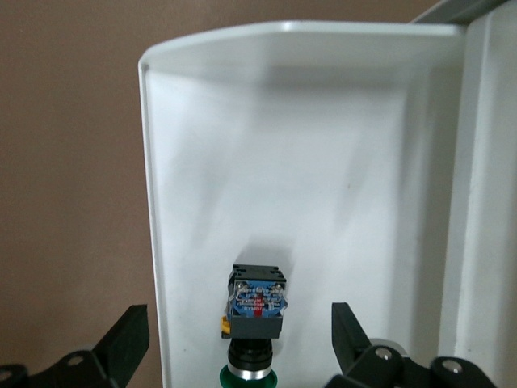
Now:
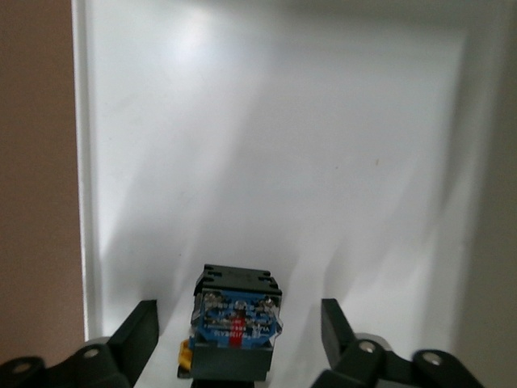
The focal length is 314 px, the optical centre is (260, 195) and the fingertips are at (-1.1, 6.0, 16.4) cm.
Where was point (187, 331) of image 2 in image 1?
[226, 308]
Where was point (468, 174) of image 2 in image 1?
[415, 192]
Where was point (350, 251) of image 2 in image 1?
[334, 249]
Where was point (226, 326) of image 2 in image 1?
[251, 303]
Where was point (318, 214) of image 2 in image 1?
[309, 225]
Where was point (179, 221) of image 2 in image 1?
[214, 237]
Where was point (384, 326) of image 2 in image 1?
[362, 300]
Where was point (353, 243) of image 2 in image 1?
[335, 243]
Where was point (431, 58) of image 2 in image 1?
[382, 112]
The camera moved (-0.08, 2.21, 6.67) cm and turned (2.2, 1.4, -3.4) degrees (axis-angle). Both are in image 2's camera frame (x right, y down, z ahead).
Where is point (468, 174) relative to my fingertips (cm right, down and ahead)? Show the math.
Match in image 1: (415, 192)
Lens distortion: small
With the camera's turn undone = (415, 192) rotated by (-2.2, -1.4, 3.4) degrees = (405, 213)
Shift in x = 405 - 468 = -63 px
Pixels from centre = 405 - 260 = 145 px
Depth = (focal length * move right - pixels from centre * move ahead) / shift = (314 * (-0.08) - 145 * 6.67) / (-63) = (-25.12 - 967.15) / (-63) = -992.27 / (-63) = 15.8 cm
Right of the camera ~ 10.7 cm
Down from the camera ~ -1.1 cm
From the fingertips = (right, down, depth) - fingertips = (10.7, -1.1, 15.8) - (-1.1, 6.0, 16.4) = (11.8, -7.1, -0.6) cm
Would closing now pinch that exact spot? no
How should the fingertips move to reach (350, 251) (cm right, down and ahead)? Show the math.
Match in image 1: (334, 249)
Lens distortion: small
With the camera's turn undone = (334, 249) rotated by (-2.2, -1.4, 3.4) degrees = (323, 265)
Shift in x = 323 - 350 = -27 px
Pixels from centre = 323 - 260 = 63 px
Depth = (focal length * move right - pixels from centre * move ahead) / shift = (314 * (-0.08) - 63 * 6.67) / (-27) = (-25.12 - 420.21) / (-27) = -445.33 / (-27) = 16.5 cm
Right of the camera = (x - centre x) * depth / focal length = (350 - 260) * 16.5 / 314 = 4.7 cm
Down from the camera = (y - centre y) * depth / focal length = (251 - 195) * 16.5 / 314 = 2.9 cm
From the fingertips = (right, down, depth) - fingertips = (4.7, 2.9, 16.5) - (-1.1, 6.0, 16.4) = (5.8, -3.1, 0.1) cm
Would closing now pinch that exact spot? no
